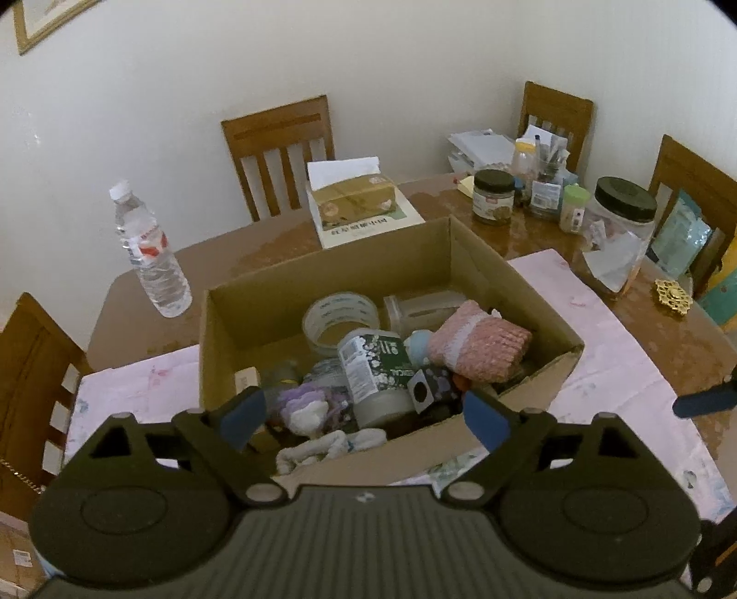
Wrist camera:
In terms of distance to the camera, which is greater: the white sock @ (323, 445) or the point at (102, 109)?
The point at (102, 109).

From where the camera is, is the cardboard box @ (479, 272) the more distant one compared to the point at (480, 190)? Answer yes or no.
No.

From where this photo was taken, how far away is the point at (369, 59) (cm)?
Approximately 101.0 centimetres.

